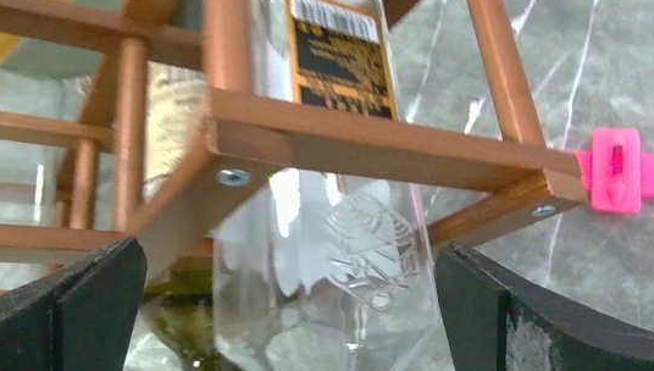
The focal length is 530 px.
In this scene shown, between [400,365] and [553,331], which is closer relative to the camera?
[553,331]

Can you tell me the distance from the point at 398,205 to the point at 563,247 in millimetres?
175

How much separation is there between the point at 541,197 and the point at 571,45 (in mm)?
238

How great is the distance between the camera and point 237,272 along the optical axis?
18.2 centimetres

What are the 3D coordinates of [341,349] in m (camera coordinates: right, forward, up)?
(0.004, 0.165, -0.051)

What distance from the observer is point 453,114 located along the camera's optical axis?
14.24 inches

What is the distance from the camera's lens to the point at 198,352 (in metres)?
0.253

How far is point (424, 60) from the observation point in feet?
1.257

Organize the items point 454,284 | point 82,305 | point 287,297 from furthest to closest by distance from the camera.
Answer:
point 287,297 → point 454,284 → point 82,305

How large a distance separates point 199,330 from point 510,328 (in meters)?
0.192

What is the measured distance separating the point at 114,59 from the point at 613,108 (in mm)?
296

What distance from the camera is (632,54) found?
34.5 centimetres

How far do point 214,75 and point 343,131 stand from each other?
1.37 inches

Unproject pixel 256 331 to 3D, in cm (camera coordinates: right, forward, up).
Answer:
(-2.3, 16.8, -4.7)

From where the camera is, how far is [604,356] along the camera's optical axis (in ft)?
0.218

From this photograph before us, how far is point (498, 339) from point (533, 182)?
78mm

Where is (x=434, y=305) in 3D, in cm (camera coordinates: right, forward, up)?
(3.6, 18.0, -4.1)

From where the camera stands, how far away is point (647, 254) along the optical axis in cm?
30.0

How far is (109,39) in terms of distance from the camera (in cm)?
24.1

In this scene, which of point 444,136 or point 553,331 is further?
point 444,136

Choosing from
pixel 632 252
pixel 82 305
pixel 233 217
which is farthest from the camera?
pixel 632 252

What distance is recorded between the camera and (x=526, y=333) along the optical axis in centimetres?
8.9
